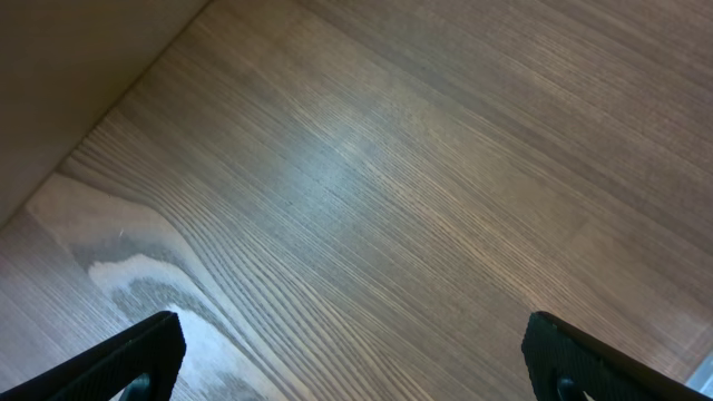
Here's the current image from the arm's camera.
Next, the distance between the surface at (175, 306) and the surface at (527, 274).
about 0.346m
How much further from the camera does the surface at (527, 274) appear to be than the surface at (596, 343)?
about 0.263m
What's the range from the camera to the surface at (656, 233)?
about 0.332m
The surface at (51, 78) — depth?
about 0.340m
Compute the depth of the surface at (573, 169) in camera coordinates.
about 0.348m
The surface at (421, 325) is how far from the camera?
about 0.338m
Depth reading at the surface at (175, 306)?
about 0.364m
